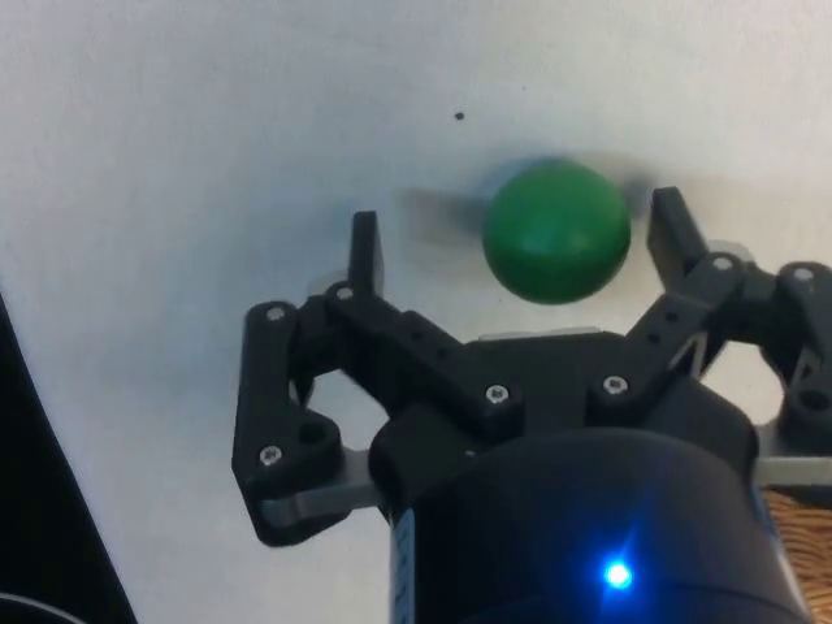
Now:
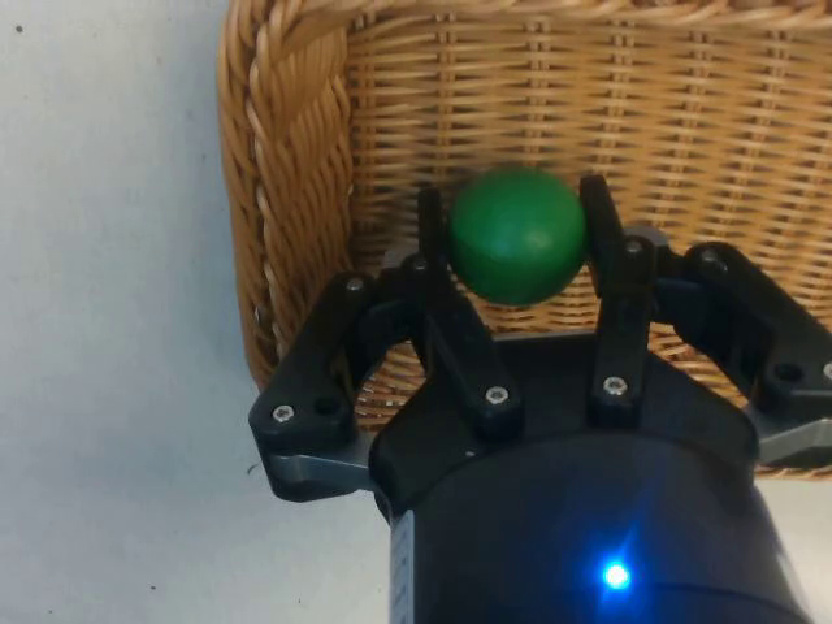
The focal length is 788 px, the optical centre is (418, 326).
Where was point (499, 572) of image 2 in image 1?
on the gripper
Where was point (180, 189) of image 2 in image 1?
hidden
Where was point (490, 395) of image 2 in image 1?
moved
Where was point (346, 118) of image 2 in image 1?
hidden
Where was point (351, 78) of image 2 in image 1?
hidden
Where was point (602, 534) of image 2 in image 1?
on the gripper
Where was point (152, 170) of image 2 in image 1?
hidden
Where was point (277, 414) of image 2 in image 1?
moved
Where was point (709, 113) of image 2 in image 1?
out of view
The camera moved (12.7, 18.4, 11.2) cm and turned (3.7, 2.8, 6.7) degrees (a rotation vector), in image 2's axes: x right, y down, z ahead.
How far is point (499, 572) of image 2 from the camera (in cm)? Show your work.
Same point in image 1: it moves with the camera, so can't triangulate
Depth by eye ≈ 10.4 cm
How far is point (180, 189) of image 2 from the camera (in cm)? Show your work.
Same point in image 1: hidden, so can't triangulate
Depth by eye ≈ 28.9 cm
